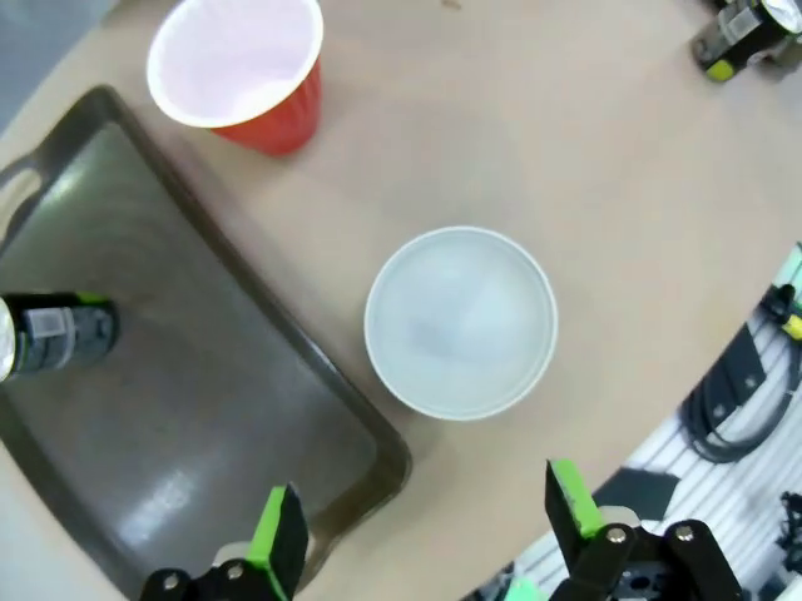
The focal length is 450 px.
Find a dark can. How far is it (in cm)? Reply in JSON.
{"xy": [57, 337], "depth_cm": 21.6}
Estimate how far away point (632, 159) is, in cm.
29.5
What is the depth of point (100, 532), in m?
0.295
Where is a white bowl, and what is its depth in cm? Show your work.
Position in the image: (460, 322)
Opposite edges: (461, 227), (461, 420)
Size in the image = 420 - 227 = 193 px
Physical size ~ 12.1 cm
Distance from the camera = focal length * physical size / size in the image = 450 * 12.1 / 193 = 28.2 cm
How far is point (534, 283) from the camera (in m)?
0.282
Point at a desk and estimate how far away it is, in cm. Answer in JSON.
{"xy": [602, 188], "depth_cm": 29.7}
